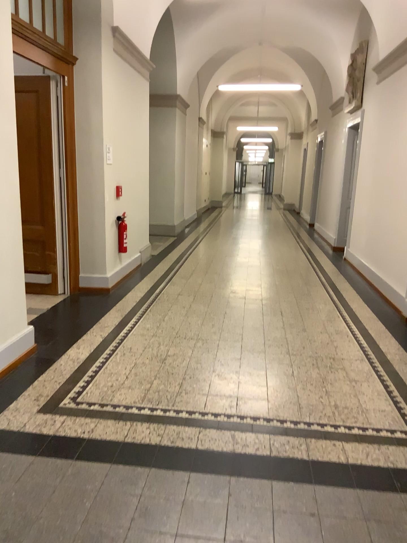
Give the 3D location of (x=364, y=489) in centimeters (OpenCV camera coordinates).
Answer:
(78, 107, 216)

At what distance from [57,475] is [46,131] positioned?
152 inches

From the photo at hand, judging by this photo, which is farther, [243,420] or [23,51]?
[23,51]

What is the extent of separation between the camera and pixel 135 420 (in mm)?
2695

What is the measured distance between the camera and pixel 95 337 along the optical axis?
3.96 meters

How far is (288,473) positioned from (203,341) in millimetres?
1780

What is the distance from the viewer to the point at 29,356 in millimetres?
3531

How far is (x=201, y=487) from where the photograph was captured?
2133 mm

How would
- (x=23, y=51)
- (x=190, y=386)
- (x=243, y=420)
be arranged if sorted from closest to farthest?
(x=243, y=420)
(x=190, y=386)
(x=23, y=51)

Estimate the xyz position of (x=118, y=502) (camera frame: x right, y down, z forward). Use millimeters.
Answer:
(-376, 1062, 2018)

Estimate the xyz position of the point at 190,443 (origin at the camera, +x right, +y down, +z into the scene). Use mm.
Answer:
(-65, 977, 2477)

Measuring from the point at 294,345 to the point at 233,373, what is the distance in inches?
32.2

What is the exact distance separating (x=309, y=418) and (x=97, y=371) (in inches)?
60.6

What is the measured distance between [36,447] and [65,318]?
83.9 inches

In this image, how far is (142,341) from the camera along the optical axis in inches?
154

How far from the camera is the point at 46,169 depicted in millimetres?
4980

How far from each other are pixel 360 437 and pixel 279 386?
27.9 inches

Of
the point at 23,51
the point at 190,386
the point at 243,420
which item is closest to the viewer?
the point at 243,420

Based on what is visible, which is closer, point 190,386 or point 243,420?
point 243,420

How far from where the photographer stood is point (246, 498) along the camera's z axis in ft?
6.82

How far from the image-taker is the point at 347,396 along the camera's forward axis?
10.1 feet

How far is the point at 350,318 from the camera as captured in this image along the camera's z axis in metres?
4.68
